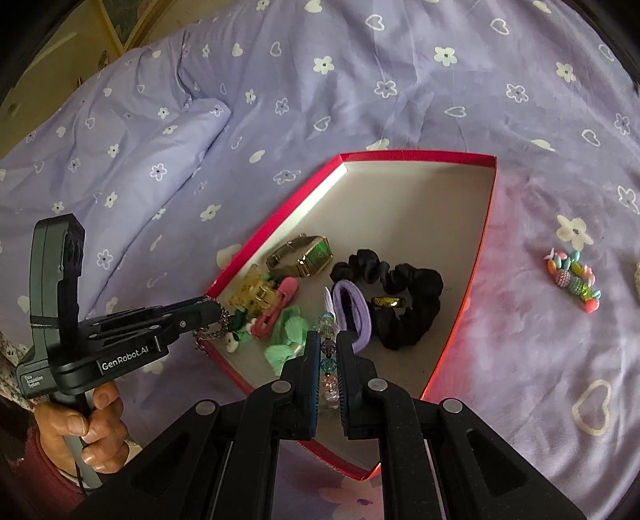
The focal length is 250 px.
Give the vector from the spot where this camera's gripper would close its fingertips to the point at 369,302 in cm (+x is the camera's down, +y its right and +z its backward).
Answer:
(-1.8, 2.8, -3.0)

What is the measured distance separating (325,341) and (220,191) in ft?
1.291

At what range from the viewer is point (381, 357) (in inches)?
5.64

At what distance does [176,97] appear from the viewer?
0.562 meters

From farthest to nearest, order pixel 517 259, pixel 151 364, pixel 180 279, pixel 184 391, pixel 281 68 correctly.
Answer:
pixel 281 68 > pixel 180 279 > pixel 151 364 > pixel 184 391 > pixel 517 259

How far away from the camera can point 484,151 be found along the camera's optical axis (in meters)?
0.223

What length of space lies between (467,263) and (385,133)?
0.270 meters

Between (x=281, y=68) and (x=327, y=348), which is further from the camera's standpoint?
(x=281, y=68)

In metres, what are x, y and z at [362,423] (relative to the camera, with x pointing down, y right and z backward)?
(0.047, 0.012, -0.067)

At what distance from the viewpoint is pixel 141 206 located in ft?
1.472

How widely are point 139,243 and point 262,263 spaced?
1.268ft

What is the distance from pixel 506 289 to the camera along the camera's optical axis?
13.7 centimetres

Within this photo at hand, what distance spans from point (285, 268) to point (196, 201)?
350 mm

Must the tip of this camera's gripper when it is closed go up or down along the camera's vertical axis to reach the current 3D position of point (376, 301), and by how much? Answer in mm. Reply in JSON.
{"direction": "up", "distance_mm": 19}

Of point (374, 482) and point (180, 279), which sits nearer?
point (374, 482)

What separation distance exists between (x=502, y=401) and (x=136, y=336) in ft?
0.693

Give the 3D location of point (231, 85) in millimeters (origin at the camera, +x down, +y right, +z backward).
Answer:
(-521, -257, -495)

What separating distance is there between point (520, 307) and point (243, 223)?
32.0 cm

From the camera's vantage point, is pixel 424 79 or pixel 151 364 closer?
pixel 151 364

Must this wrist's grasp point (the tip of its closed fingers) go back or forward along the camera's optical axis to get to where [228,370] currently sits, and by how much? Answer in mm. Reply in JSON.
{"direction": "forward", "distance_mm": 26}

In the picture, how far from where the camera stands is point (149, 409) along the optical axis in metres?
0.164

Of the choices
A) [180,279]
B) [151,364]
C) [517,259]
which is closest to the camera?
[517,259]

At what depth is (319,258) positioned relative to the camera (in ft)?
0.699

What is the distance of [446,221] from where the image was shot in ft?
0.639

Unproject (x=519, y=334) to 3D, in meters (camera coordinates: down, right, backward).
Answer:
(0.038, 0.122, -0.116)

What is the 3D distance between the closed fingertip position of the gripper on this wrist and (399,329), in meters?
0.044

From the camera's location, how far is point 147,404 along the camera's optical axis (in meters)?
0.168
